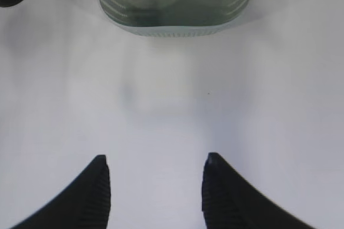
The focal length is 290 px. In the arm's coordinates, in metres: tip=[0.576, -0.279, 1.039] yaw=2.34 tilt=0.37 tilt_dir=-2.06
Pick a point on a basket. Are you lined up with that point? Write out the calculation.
Basket: pixel (173, 2)
Going straight down, the gripper lands at: (173, 107)
Error right in the image ≈ -0.001 m
Error up in the image ≈ 0.133 m
Image right, in the arm's axes = (cos(yaw), sin(yaw)) = (cos(2.34), sin(2.34)) = (-0.696, 0.718)
Image up, in the arm's axes = (-sin(yaw), cos(yaw)) = (-0.718, -0.696)
Move = error right · image right + error up · image up = -0.001 · (-0.696, 0.718) + 0.133 · (-0.718, -0.696) = (-0.095, -0.093) m
Goal = tip + move = (0.576, -0.279) + (-0.095, -0.093) = (0.481, -0.372) m
Distance to move = √((-0.095)² + (-0.093)²) = 0.133 m
Lined up (within 0.02 m)? 0.133 ≥ 0.02, so no
